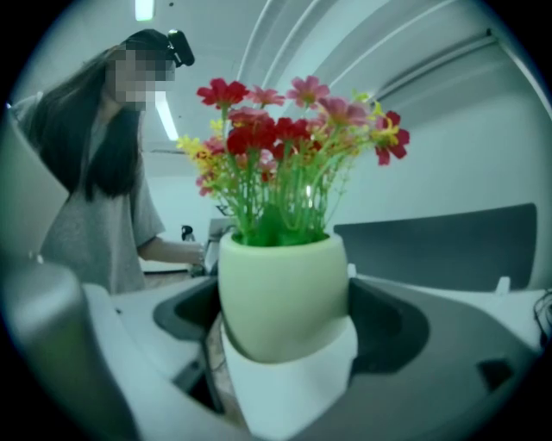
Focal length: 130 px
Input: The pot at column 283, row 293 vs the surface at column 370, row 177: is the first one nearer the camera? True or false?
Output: True.
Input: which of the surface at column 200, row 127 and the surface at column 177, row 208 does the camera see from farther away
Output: The surface at column 177, row 208.
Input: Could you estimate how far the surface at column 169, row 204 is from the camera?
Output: 2.86 meters.
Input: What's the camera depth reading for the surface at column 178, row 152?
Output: 3.12 meters.
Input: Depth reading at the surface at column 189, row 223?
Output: 3.00 meters.
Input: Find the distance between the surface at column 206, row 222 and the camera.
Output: 3.18 meters.
